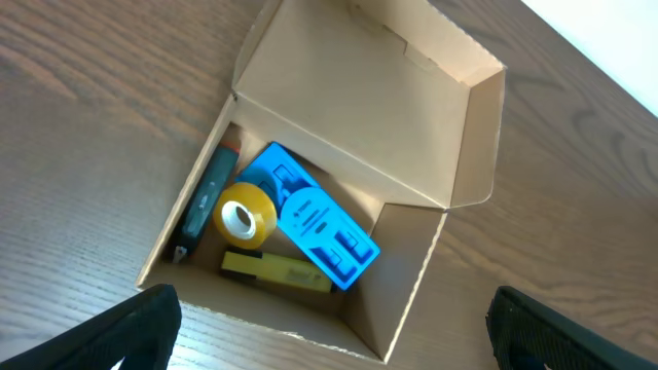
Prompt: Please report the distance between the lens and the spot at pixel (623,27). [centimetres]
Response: 42.6 centimeters

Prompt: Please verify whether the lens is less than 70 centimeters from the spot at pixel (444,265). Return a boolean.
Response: True

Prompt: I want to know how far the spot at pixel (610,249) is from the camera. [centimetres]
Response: 50.8 centimeters

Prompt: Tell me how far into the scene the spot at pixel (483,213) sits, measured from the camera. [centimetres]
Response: 42.0 centimeters

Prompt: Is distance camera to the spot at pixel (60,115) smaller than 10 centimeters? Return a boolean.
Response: False

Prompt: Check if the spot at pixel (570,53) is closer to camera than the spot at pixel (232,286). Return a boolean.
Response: False

